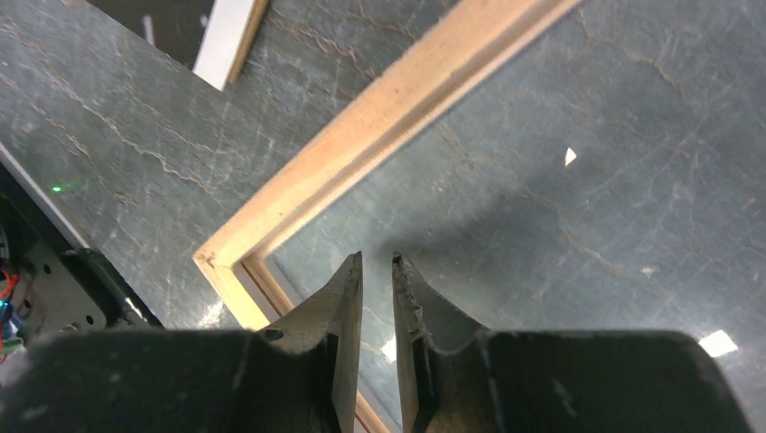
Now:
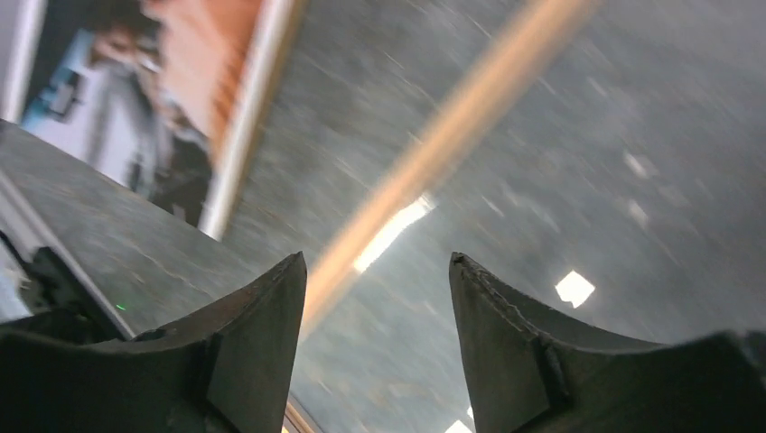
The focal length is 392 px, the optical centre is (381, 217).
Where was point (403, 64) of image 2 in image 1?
out of view
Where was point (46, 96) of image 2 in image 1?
out of view
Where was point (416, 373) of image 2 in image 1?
hidden
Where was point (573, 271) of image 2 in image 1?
out of view
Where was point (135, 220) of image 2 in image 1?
[67, 42]
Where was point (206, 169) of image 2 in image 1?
out of view
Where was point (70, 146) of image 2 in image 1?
out of view
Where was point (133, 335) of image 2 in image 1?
[77, 234]
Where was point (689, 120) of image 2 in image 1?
out of view
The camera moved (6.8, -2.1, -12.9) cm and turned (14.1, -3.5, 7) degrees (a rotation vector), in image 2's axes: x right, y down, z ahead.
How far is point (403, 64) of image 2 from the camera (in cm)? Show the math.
In image 1: out of view, so can't triangulate
Depth by eye: about 24.6 cm
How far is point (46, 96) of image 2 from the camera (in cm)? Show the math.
In image 1: out of view, so can't triangulate
Depth by eye: about 37.9 cm
